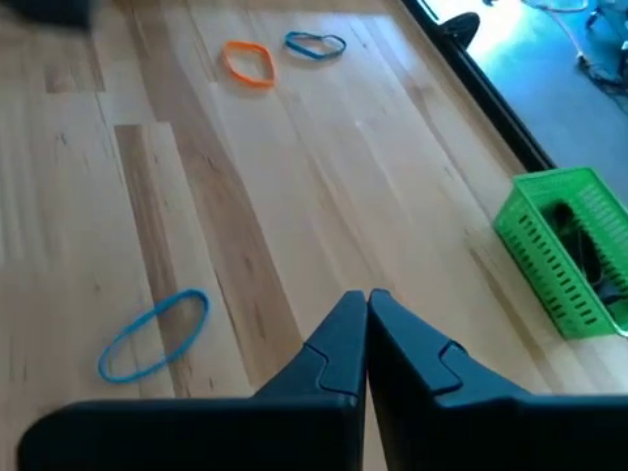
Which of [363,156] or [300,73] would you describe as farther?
[300,73]

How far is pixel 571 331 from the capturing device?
34.6cm

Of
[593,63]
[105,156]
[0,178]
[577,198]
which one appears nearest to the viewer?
[0,178]

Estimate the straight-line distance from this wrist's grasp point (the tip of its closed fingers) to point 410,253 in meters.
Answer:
0.262

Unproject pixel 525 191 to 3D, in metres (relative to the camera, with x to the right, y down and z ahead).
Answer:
(0.182, -0.038, 0.359)

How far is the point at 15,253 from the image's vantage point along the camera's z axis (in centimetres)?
27.5

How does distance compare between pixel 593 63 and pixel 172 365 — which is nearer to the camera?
pixel 172 365

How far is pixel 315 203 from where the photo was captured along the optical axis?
363mm

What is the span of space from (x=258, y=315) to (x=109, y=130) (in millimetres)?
195

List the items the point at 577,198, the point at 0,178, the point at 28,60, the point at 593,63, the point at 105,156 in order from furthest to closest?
the point at 593,63 → the point at 577,198 → the point at 28,60 → the point at 105,156 → the point at 0,178

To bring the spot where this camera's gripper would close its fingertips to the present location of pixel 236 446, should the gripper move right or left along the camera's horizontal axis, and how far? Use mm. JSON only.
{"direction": "left", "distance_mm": 21}

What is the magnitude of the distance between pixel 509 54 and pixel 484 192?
246.3 centimetres

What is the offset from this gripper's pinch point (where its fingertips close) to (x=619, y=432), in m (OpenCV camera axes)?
(0.010, -0.002, -0.075)

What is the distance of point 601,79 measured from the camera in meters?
2.585

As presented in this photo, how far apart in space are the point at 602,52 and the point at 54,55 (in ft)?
11.310

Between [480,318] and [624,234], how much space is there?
17.2 centimetres

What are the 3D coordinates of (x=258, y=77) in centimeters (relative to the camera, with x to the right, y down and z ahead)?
(-5.5, -15.8, 42.9)

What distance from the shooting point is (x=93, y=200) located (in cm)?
30.9

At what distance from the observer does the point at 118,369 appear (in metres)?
0.255

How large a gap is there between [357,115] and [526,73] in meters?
2.403

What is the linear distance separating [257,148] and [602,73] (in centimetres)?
307.9

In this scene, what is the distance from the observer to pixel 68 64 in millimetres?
372

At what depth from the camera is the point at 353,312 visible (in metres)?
0.088

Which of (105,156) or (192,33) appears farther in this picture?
(192,33)

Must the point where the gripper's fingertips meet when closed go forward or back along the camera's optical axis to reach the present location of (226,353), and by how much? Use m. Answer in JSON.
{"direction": "forward", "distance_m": 0.168}

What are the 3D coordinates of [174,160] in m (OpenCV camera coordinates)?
(-0.112, -0.061, 0.348)

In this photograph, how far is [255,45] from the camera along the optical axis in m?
0.449
